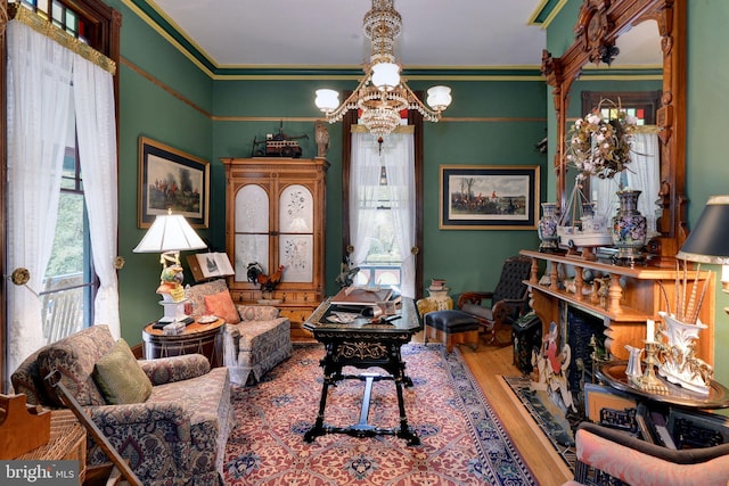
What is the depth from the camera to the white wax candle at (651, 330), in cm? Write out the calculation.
Edge pixels: (650, 319), (650, 343)
Actual span parallel to the image plane ≈ 12.8 cm
Span in pixels = 343 − 319 = 24 px
Focal length ≈ 380 px
Depth = focal length × actual span ÷ span in pixels = 380 × 12.8 ÷ 24 = 202.7 cm
